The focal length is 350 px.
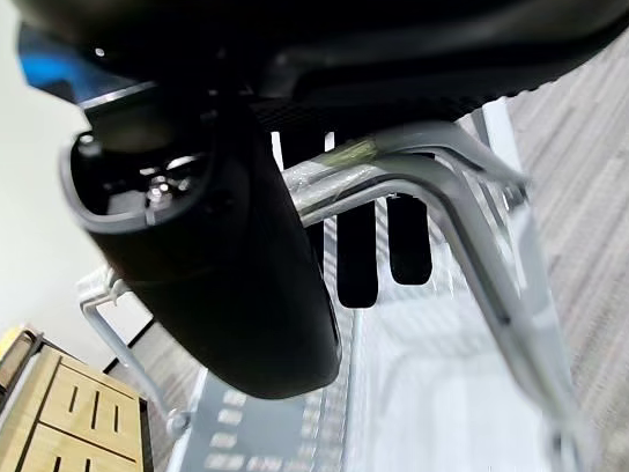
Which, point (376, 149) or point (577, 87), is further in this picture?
point (577, 87)

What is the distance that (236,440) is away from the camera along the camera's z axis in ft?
0.825

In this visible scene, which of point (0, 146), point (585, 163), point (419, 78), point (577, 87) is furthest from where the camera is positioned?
point (0, 146)

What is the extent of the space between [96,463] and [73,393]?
35.9 centimetres

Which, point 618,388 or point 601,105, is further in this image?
point 601,105

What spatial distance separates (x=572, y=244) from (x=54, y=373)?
1797 millimetres

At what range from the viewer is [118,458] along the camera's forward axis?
1224mm

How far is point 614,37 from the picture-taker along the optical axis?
2.18 inches

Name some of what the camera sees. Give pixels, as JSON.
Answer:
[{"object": "handle", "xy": [423, 186]}]

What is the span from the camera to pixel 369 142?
74mm

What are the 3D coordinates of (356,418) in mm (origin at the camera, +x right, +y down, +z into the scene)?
(48, 206, 392)

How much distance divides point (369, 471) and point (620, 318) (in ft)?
1.974

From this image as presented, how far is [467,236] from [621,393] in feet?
2.397

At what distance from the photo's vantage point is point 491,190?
21.4 cm

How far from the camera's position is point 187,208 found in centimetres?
5.5

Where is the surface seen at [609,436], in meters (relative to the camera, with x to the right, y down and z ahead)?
(0.476, 0.323, 0.537)

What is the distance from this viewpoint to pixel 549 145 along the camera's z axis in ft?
3.680

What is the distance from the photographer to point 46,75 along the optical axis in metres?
0.056
